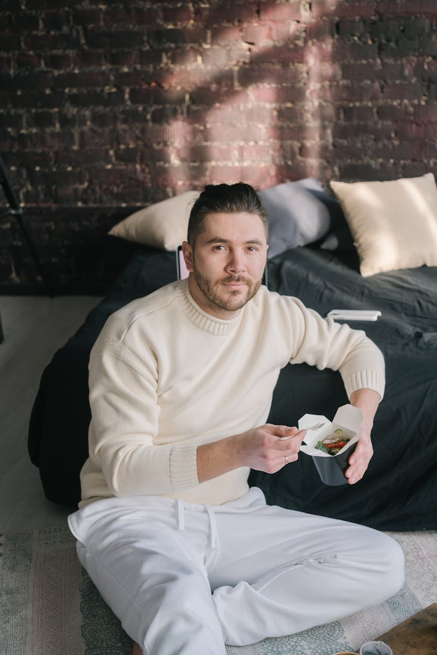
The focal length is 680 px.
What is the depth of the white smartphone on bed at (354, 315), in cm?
248.6
